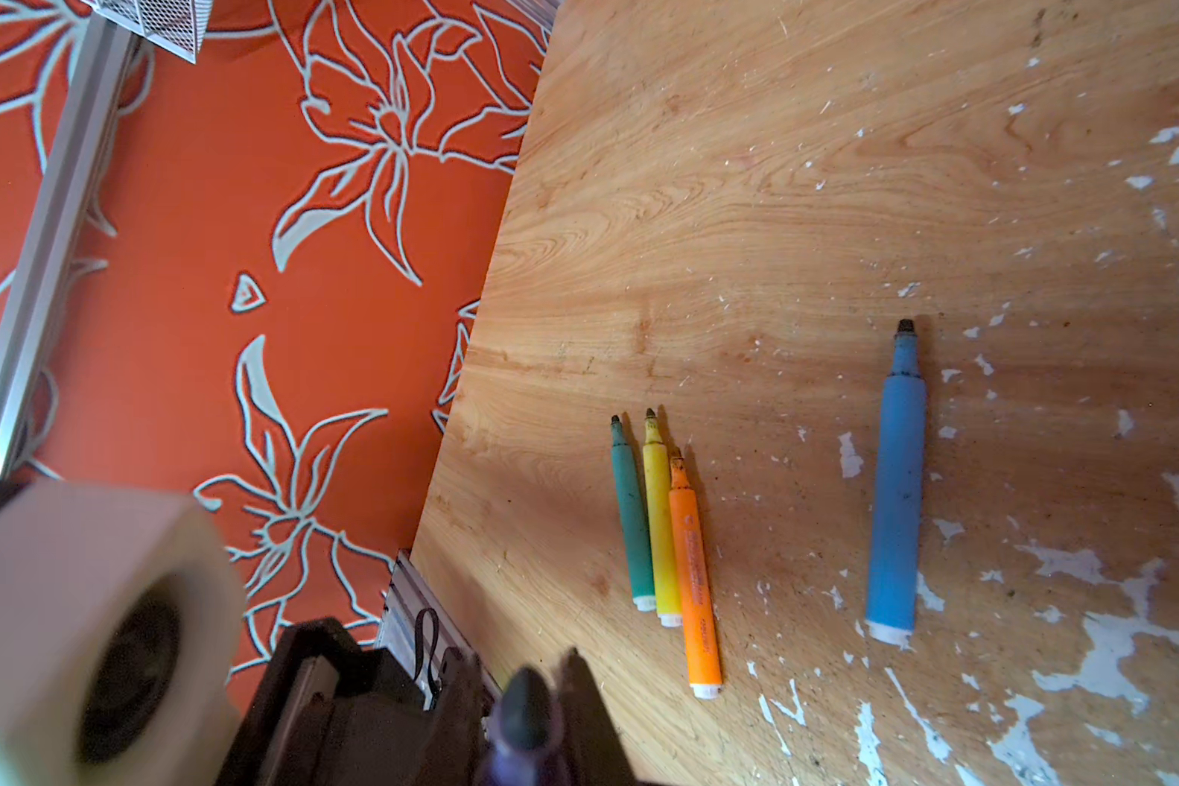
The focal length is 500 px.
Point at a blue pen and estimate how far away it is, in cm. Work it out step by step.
Location: (896, 498)
Edge pixels: (888, 642), (911, 320)
Size in the image = √((911 − 888)² + (642 − 320)²) = 323 px
Real size ≈ 12.3 cm
Distance = focal length × real size ÷ size in the image = 500 × 12.3 ÷ 323 = 19.0 cm
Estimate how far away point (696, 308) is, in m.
0.331
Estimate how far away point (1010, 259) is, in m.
0.196
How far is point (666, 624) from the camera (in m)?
0.279
